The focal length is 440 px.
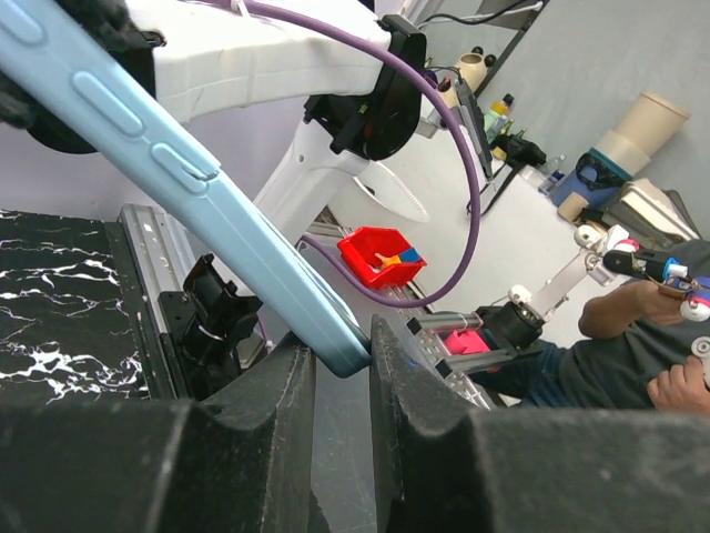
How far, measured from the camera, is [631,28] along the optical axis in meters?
2.12

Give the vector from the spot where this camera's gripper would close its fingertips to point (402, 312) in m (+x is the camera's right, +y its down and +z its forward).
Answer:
(0.120, 0.072, 0.780)

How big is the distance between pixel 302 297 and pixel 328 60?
247mm

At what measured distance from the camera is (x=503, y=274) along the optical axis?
2223 mm

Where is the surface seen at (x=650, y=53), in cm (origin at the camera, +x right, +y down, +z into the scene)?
(145.9, -103.8, 206.2)

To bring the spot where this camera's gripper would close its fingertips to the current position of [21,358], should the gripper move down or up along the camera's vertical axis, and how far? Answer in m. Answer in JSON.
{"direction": "down", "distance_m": 0.072}

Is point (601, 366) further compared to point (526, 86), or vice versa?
point (526, 86)

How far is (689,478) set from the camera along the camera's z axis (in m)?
0.03

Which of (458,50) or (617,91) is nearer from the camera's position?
(617,91)

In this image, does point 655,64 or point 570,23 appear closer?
point 655,64

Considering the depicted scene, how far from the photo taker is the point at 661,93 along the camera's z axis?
2027 mm

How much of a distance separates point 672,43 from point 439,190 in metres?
1.25

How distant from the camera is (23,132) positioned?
0.53 m

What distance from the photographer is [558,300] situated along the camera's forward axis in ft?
3.22

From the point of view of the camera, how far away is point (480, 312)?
1.08 m

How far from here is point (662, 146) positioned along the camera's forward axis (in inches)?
77.96

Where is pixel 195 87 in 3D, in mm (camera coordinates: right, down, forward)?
(-87, -105, 248)

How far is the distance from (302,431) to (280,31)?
0.876 feet

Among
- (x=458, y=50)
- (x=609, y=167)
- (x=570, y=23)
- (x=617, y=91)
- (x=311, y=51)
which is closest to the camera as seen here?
(x=311, y=51)

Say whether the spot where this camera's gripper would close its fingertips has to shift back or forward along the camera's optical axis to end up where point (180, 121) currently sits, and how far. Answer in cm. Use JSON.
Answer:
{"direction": "forward", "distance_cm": 10.6}

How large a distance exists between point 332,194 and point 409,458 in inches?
15.51

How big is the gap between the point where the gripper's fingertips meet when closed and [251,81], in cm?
19.6

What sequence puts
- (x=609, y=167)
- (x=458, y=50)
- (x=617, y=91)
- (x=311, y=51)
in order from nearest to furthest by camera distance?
(x=311, y=51) → (x=609, y=167) → (x=617, y=91) → (x=458, y=50)

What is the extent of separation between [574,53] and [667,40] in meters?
0.41

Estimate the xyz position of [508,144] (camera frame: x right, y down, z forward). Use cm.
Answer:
(87.0, -67.3, 232.7)

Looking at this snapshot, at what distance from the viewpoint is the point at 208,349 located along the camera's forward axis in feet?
1.75
